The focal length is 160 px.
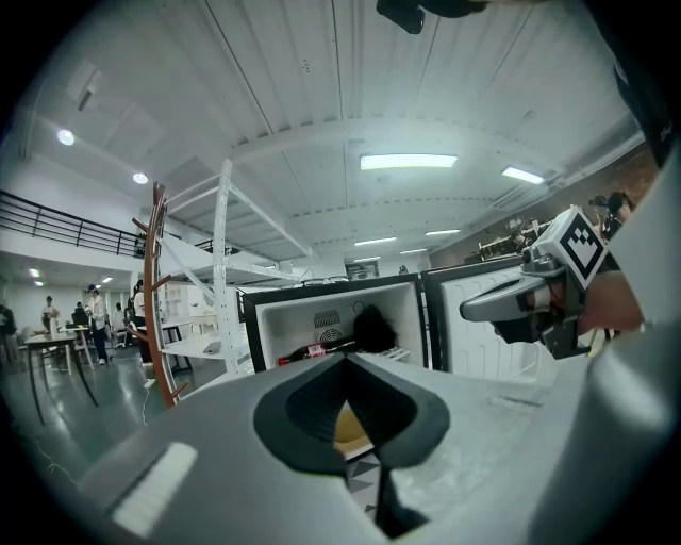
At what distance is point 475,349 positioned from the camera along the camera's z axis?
1.112 feet

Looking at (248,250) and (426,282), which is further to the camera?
(248,250)

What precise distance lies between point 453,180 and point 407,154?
5.777 ft

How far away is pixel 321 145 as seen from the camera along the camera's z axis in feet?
5.191

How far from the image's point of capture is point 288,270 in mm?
2694

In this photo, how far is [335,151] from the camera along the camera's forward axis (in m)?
1.713

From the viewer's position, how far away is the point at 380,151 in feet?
5.765

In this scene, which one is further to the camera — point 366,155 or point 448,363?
point 366,155

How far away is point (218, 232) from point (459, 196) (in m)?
4.255

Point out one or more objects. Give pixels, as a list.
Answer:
- container (349,426)

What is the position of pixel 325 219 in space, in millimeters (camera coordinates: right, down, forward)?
(-370, -1231, 3568)

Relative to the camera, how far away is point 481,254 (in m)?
3.767

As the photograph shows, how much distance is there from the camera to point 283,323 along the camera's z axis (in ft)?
1.482

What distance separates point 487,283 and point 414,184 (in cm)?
290.0

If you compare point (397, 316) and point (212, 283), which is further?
point (212, 283)

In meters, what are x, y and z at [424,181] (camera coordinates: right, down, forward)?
(1.481, -1.643, 2.452)

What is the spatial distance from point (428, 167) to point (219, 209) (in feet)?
9.133

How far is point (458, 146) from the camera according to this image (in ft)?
5.089
